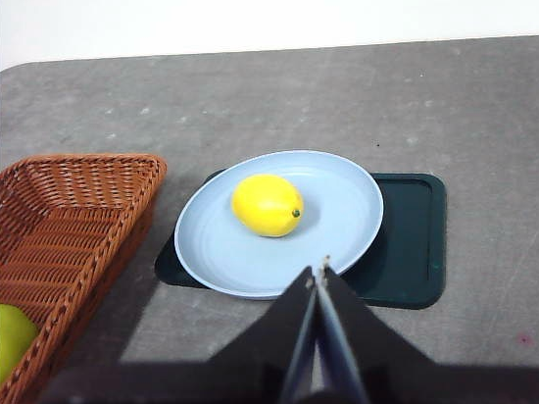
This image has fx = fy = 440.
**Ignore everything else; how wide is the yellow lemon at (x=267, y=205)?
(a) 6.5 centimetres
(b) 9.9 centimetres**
(a) 6.5 centimetres

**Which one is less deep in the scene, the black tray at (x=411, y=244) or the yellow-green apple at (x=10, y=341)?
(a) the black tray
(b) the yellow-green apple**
(b) the yellow-green apple

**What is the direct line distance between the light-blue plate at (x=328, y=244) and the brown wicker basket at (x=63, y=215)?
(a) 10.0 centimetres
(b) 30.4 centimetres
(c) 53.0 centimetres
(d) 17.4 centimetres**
(b) 30.4 centimetres

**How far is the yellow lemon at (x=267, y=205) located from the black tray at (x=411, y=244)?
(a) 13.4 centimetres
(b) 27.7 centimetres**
(a) 13.4 centimetres

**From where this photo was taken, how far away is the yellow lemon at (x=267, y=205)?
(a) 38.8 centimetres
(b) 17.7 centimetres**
(a) 38.8 centimetres

